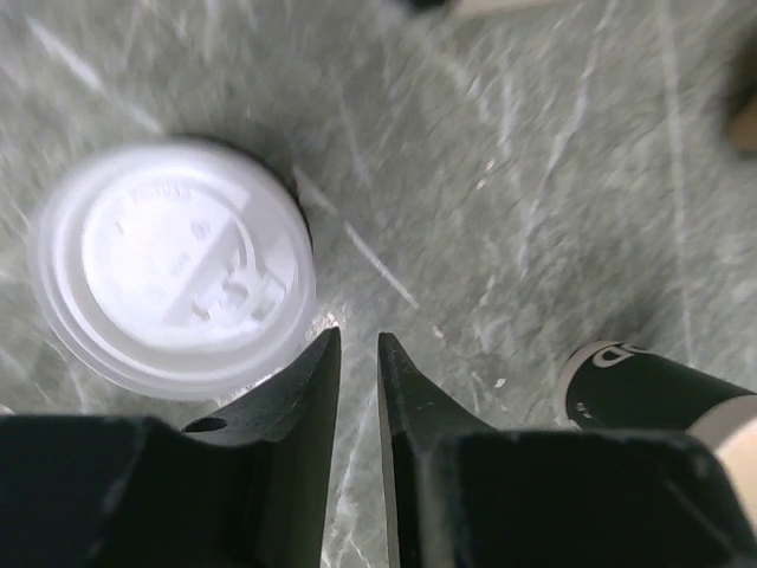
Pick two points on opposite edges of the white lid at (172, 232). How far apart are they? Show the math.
Real size ≈ 9.9 cm
Edge pixels: (172, 142), (172, 398)
Size in pixels = 398 - 142 = 256 px
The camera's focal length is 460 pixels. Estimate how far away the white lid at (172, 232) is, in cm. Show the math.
Distance from the camera = focal length × real size / size in pixels = 460 × 9.9 / 256 = 17.8 cm
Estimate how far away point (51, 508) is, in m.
0.030
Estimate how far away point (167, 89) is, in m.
0.196
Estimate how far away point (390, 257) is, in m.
0.243
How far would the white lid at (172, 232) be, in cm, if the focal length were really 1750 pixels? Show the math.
Distance from the camera = focal length × real size / size in pixels = 1750 × 9.9 / 256 = 67.7 cm
